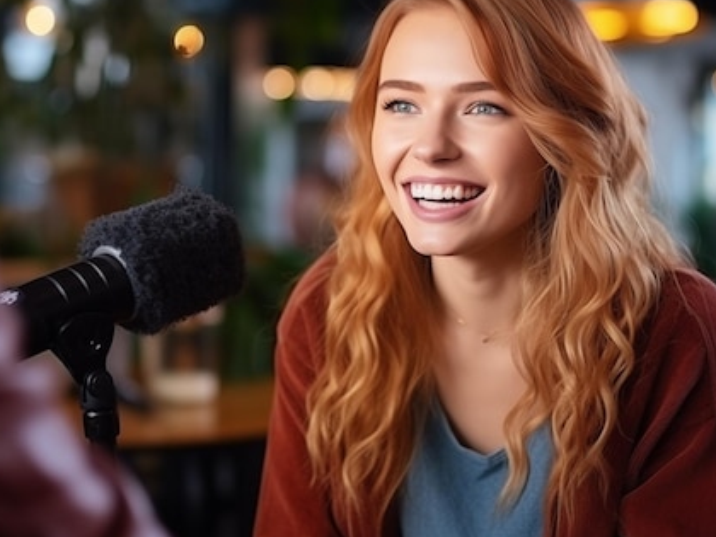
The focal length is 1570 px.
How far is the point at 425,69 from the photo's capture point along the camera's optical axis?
1.88 metres

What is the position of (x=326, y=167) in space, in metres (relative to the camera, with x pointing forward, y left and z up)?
(13.79, 0.28, 0.88)

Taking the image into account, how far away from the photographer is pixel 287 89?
16.4 meters

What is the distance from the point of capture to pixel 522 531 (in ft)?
6.26

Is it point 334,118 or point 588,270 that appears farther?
point 334,118

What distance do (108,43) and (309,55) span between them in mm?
861

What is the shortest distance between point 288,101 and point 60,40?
3.73 feet

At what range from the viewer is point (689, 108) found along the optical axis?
15633mm

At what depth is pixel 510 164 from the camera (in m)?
1.87

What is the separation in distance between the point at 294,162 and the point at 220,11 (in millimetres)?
4492

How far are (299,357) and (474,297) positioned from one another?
247mm

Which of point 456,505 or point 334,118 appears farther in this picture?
point 334,118

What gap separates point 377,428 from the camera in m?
1.97

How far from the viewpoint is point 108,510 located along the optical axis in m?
0.86

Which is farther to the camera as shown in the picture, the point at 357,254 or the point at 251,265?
the point at 251,265

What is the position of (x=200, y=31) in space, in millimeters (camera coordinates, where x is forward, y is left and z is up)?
(5665, 571, 858)

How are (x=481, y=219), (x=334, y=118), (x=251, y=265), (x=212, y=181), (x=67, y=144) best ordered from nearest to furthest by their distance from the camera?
(x=481, y=219)
(x=334, y=118)
(x=251, y=265)
(x=67, y=144)
(x=212, y=181)

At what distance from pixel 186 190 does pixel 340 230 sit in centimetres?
61

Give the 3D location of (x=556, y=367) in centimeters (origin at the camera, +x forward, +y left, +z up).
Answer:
(190, -24, -12)

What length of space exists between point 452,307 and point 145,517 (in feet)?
3.77

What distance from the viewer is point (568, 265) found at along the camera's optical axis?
6.32 feet

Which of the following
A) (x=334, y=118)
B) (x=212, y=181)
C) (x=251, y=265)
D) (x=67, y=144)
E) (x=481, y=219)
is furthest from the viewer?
(x=212, y=181)

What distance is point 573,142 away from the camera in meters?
1.89
